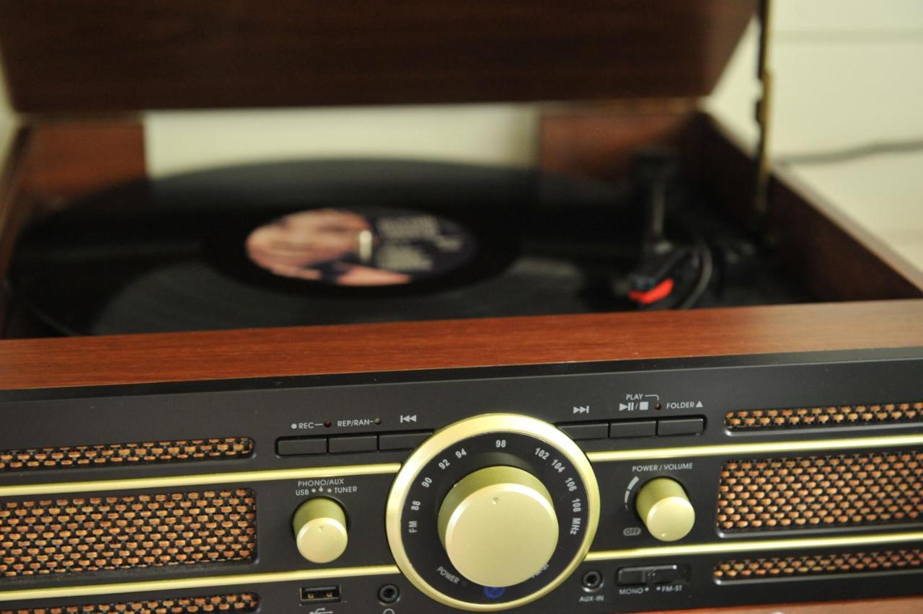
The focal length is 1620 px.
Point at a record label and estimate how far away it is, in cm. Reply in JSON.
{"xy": [360, 245], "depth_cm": 68.8}
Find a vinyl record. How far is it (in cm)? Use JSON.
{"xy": [320, 247], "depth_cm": 69.0}
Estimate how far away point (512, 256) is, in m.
0.68
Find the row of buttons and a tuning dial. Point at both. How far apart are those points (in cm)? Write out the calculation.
Row of buttons: pixel (352, 443), depth ≈ 53.7 cm
Tuning dial: pixel (492, 512), depth ≈ 53.4 cm
Gap in the image plane ≈ 5.1 cm
Depth gap = 53.7 − 53.4 = 0.3 cm
Straight-line distance = √(gap in the image plane² + depth gap²) = √(5.1² + 0.3²) = 5.1 cm
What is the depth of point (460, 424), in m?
0.54
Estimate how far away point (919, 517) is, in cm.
58.3
